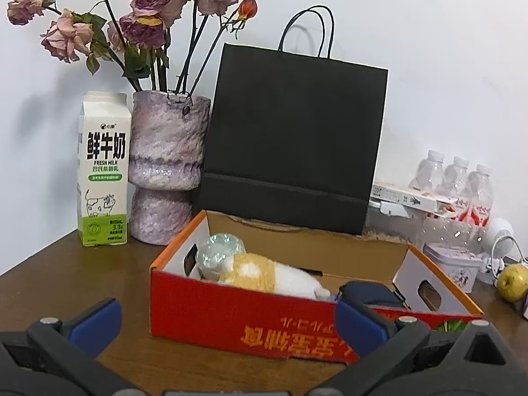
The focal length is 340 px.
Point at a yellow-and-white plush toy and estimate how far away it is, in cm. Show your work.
Position in the image: (251, 271)
Endpoints: (219, 266), (319, 283)
Apparent size = sqrt((319 - 219)^2 + (283 - 266)^2) = 101 px
Actual size: about 10.8 cm
Distance = focal length * actual size / apparent size = 340 * 10.8 / 101 = 36.4 cm
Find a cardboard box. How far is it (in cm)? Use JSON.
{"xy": [208, 314], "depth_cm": 28.1}
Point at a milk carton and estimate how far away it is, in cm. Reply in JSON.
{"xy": [104, 121], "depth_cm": 44.4}
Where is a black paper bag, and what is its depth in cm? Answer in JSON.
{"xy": [293, 140], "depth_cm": 47.0}
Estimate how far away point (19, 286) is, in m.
0.33
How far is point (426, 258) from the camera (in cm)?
40.1
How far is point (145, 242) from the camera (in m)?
0.53
